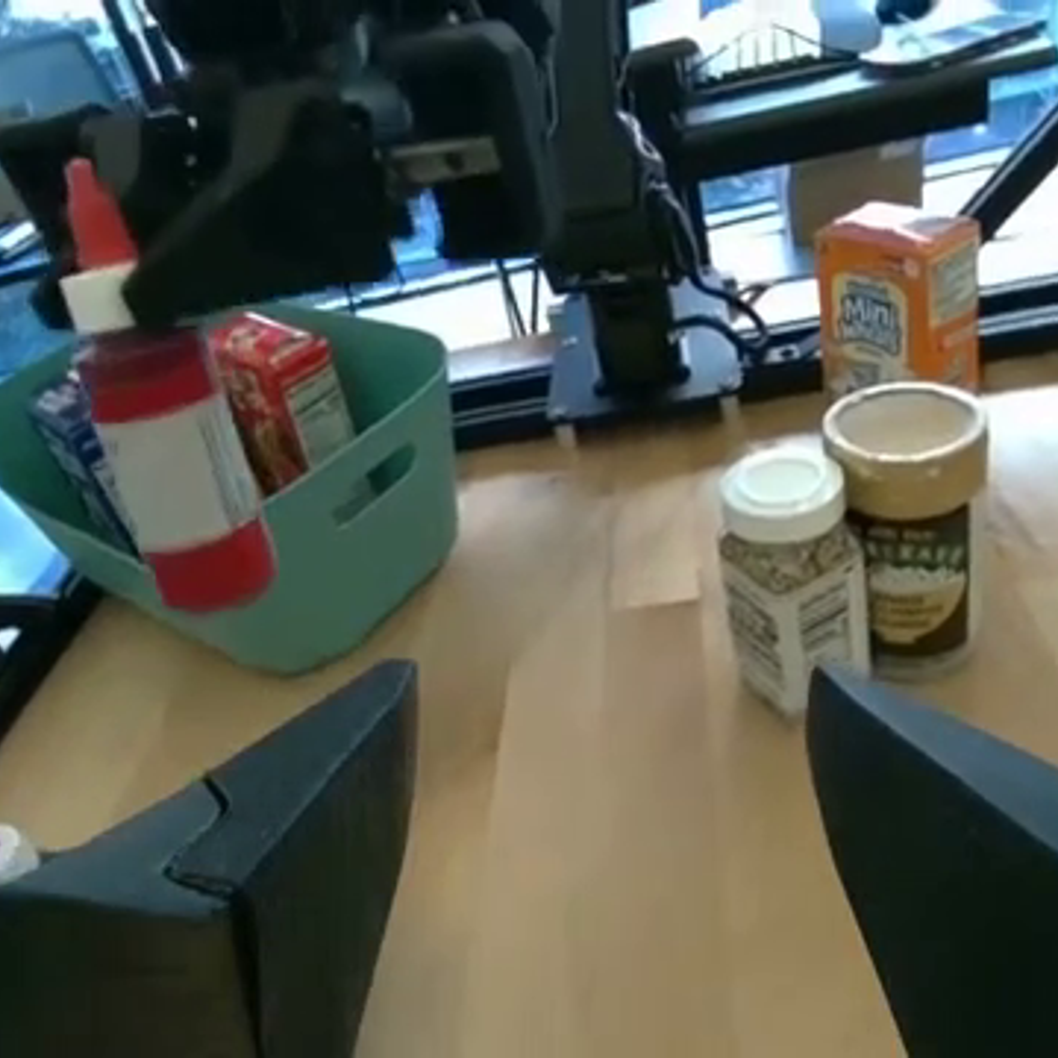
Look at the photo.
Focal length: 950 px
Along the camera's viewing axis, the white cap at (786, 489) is 34.6 cm out.
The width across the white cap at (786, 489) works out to 4.4 cm.
